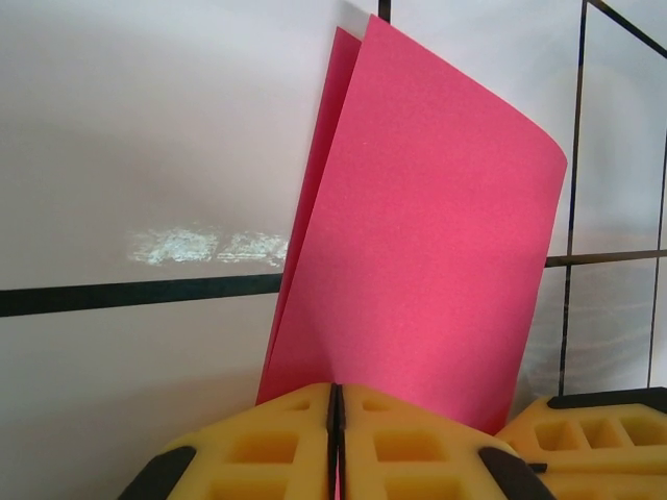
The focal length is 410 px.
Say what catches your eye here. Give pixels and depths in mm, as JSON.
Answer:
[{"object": "sheet", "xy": [427, 240], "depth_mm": 110}]

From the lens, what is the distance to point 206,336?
0.256ft

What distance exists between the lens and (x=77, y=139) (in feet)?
0.208

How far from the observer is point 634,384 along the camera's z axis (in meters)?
0.210

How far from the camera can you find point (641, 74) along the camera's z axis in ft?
0.614

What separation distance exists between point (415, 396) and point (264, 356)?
0.049 meters

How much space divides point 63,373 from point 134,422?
0.049ft

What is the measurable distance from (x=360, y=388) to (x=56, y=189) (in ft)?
0.216

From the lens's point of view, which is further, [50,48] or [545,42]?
[545,42]

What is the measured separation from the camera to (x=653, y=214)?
0.209 metres

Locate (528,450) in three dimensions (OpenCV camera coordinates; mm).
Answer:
(57, 57, 118)

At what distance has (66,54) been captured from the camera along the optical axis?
0.062 metres

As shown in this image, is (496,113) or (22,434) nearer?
(22,434)

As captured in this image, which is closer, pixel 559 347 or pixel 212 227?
pixel 212 227

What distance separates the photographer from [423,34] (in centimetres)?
10.5

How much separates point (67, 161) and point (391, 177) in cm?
6.7

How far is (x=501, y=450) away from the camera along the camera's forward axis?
6.3 cm

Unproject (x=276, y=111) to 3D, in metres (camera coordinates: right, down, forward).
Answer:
(-0.011, -0.028, 0.083)
